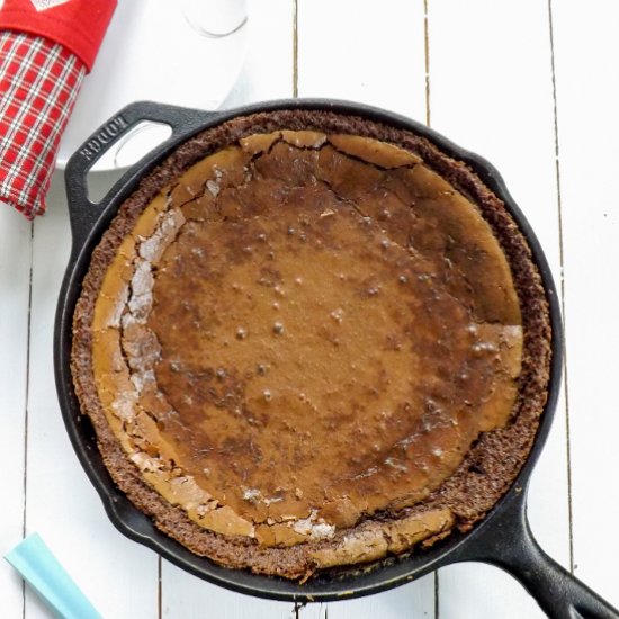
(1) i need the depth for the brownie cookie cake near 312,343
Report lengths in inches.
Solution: That's 26.1 in.
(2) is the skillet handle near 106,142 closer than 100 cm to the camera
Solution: Yes
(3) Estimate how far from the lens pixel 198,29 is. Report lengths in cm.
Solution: I'd estimate 72.5 cm.
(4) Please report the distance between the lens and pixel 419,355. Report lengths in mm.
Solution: Roughly 660 mm.
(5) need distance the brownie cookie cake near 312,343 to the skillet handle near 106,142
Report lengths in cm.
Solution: Somewhere around 15.4 cm.
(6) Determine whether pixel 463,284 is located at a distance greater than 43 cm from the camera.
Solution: Yes
